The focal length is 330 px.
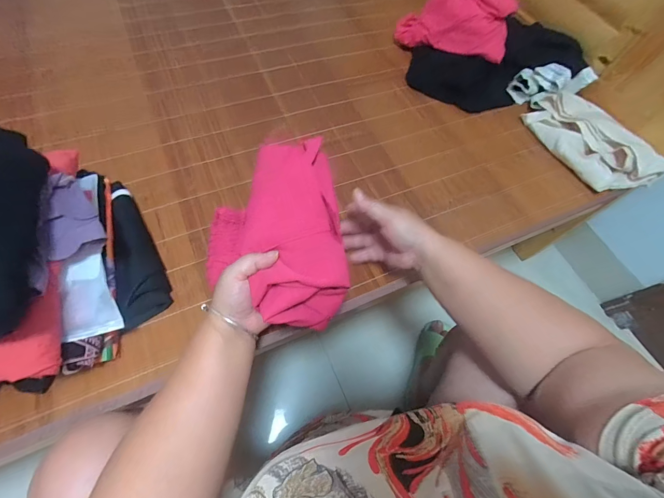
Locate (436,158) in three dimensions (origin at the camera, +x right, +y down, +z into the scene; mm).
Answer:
(194, -170, 615)

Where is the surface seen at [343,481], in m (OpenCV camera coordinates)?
(0.008, 0.156, 0.225)

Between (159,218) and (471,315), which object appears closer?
(471,315)

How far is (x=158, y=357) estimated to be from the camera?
406mm

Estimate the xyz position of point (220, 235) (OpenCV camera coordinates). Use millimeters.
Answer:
(-153, -19, 440)

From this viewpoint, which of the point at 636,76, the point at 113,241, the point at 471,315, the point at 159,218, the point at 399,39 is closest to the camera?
the point at 471,315

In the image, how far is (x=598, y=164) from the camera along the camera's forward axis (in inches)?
24.48

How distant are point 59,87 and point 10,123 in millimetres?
122

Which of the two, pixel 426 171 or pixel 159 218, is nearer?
pixel 159 218

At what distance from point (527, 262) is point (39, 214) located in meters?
1.346

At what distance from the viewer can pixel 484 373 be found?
425mm

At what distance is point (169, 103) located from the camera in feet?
2.021

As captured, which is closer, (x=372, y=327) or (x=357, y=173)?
(x=357, y=173)

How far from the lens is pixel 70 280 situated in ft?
1.195

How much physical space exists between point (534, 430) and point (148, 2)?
3.546 ft

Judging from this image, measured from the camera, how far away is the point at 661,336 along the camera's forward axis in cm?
117.3

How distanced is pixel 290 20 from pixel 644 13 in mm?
721

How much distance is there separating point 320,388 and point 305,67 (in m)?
0.752

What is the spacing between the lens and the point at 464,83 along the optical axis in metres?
0.740

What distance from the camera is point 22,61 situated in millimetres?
640

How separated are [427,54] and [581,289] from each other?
87.4 cm

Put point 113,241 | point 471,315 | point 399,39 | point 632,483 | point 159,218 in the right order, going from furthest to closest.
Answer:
point 399,39 → point 159,218 → point 113,241 → point 471,315 → point 632,483

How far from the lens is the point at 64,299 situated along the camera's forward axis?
0.357 m
